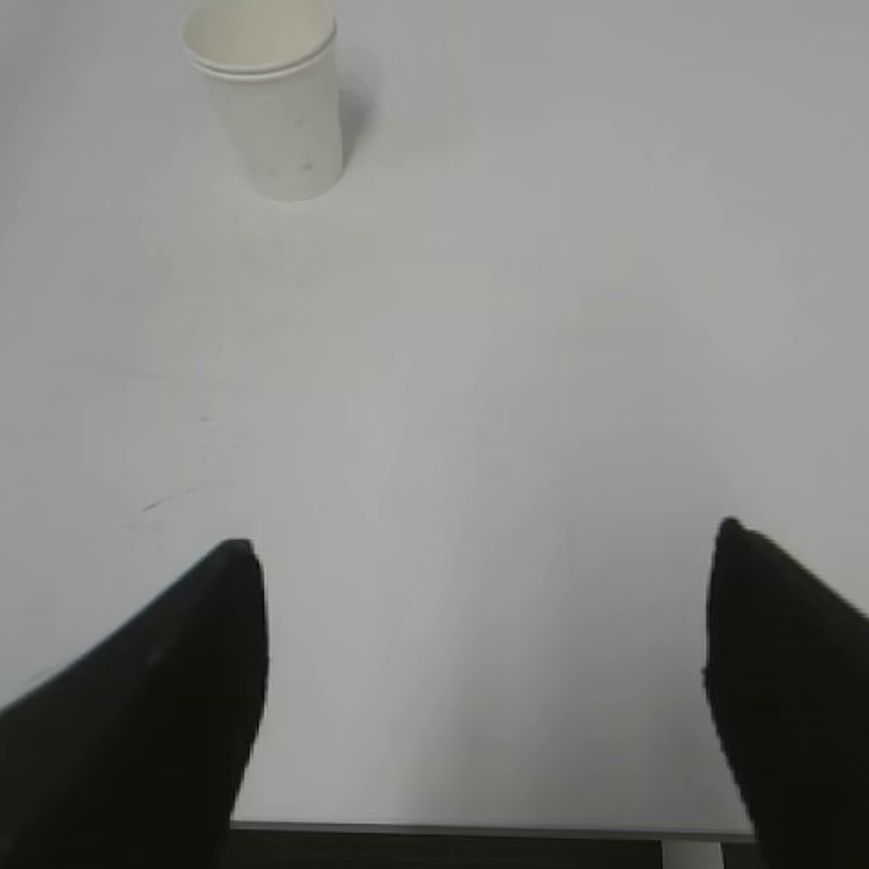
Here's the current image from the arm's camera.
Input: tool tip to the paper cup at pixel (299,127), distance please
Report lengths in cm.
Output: about 36.7 cm
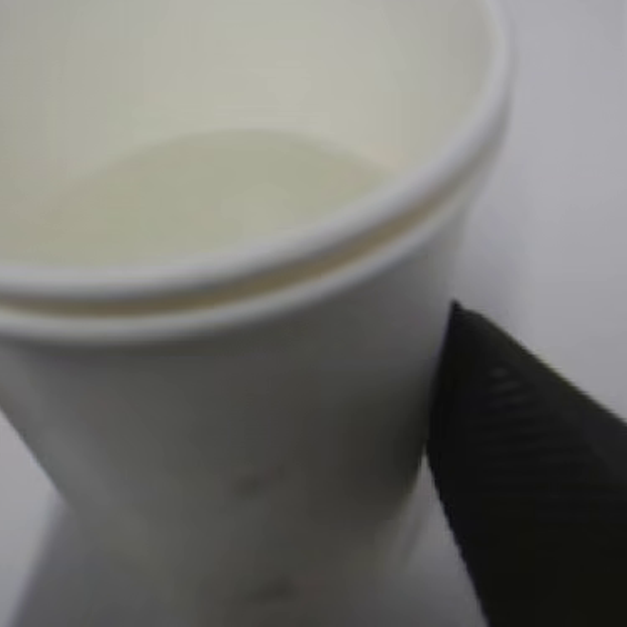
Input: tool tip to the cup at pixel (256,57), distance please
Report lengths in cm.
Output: about 4.8 cm
